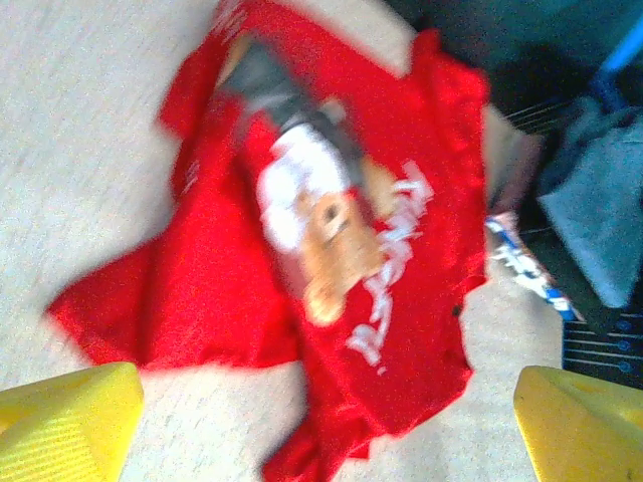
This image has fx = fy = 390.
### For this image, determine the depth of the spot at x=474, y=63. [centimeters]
It's 57.3 cm away.

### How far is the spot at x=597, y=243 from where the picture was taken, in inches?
20.7 in or so.

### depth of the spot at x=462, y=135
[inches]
The depth is 22.0 in.

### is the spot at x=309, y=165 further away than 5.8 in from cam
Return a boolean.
True

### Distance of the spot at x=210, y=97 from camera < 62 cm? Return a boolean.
True

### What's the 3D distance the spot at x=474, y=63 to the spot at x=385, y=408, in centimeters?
~49.4 cm

